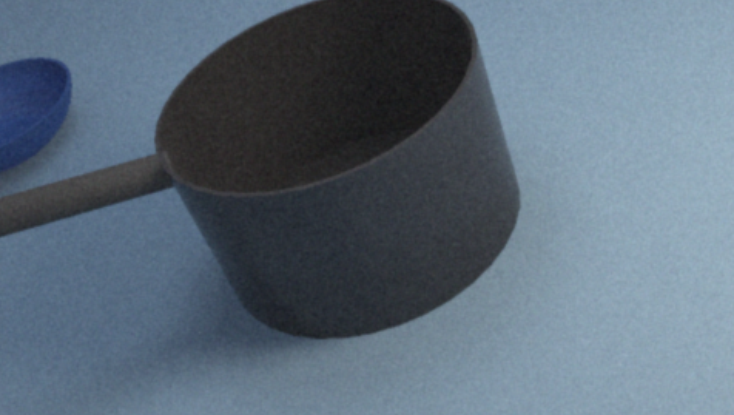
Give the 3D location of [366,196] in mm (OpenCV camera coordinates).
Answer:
(0, -6, 664)

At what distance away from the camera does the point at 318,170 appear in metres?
0.860

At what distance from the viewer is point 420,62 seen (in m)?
0.817

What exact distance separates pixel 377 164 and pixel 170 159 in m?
0.154

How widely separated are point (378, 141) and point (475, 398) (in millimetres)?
254

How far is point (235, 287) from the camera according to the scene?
0.761 meters

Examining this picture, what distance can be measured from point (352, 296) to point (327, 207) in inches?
2.64

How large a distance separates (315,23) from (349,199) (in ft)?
0.641

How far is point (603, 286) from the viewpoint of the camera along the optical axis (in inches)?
27.37

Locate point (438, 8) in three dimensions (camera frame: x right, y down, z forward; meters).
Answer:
(0.044, -0.123, 0.766)

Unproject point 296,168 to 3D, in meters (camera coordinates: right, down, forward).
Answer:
(-0.049, -0.027, 0.869)

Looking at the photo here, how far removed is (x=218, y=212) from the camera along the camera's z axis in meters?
0.690

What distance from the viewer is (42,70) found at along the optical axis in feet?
3.438

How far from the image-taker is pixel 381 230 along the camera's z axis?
26.78 inches

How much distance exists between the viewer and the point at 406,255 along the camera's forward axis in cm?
69.5

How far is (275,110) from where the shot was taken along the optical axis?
0.841 metres

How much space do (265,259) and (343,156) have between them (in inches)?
7.06
